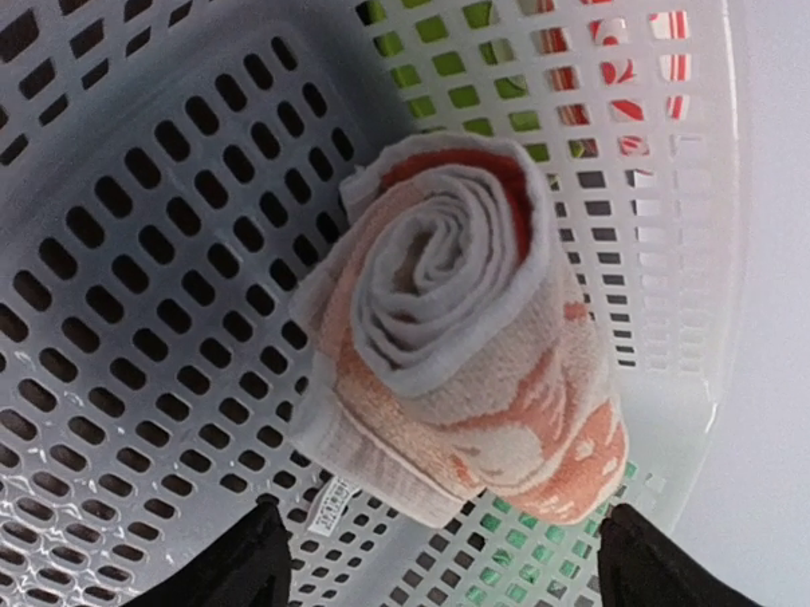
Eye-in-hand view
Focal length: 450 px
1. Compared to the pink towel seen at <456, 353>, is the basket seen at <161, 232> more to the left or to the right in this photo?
left
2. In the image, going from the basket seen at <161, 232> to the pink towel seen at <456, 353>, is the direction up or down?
down
